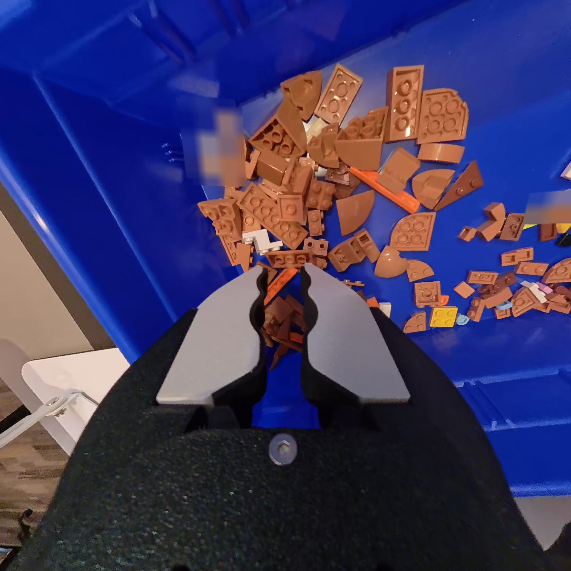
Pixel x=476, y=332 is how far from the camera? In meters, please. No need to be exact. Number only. 0.17
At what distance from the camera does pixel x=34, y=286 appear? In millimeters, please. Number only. 214
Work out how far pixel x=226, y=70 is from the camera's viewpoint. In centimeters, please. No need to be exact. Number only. 11
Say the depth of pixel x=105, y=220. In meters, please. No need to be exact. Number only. 0.09
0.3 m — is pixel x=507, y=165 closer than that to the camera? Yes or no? Yes
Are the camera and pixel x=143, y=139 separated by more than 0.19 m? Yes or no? No
